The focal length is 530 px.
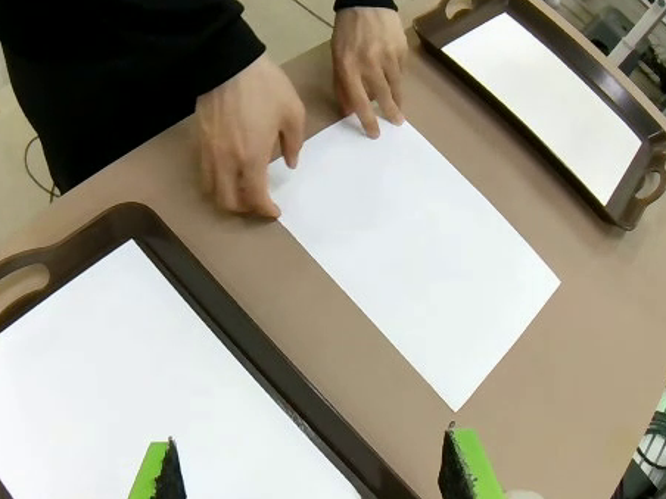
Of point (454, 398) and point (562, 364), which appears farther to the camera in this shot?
point (562, 364)

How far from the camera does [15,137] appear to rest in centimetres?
139.7

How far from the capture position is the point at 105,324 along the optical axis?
1.333 feet

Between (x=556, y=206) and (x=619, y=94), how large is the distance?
30.2cm

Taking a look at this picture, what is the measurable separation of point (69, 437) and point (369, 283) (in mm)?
297

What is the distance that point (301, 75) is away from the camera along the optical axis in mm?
593

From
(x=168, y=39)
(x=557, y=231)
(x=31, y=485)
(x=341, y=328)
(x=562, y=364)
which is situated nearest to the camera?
(x=31, y=485)

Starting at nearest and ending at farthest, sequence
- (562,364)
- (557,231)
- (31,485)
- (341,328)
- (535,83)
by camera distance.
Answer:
(31,485) → (341,328) → (562,364) → (557,231) → (535,83)

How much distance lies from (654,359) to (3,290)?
2.336 ft

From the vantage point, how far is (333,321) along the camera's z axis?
0.468m

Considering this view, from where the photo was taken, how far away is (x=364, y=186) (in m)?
0.544

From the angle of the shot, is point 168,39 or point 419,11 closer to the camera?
point 168,39

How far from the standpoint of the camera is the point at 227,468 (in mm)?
384

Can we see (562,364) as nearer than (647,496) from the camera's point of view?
Yes

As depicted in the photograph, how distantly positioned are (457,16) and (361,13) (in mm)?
272

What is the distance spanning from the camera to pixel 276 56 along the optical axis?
70.65 inches

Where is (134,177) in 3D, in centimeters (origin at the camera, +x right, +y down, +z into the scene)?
(-18.6, -7.1, 47.6)

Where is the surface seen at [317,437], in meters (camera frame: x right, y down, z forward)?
(-0.011, 0.154, 0.414)

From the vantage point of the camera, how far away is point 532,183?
2.045 ft

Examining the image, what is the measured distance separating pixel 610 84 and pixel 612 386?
0.489 m

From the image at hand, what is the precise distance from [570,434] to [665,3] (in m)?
1.922

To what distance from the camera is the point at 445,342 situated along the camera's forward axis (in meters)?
0.491

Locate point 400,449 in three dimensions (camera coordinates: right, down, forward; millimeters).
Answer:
(60, 171, 433)
